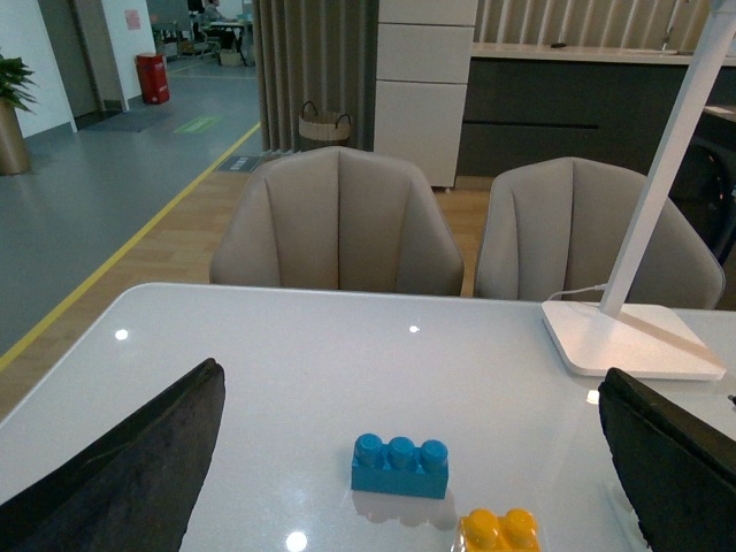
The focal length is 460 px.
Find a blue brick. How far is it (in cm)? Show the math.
Pixel: (395, 468)
Edges: (353, 461), (447, 470)
Size in pixels = √((447 − 353)² + (470 − 461)²) = 94 px
True size ≈ 9.2 cm
Distance = focal length × true size ÷ size in pixels = 460 × 9.2 ÷ 94 = 45.0 cm
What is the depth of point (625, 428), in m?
0.090
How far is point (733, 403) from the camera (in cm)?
60.8
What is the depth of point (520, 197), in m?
0.885
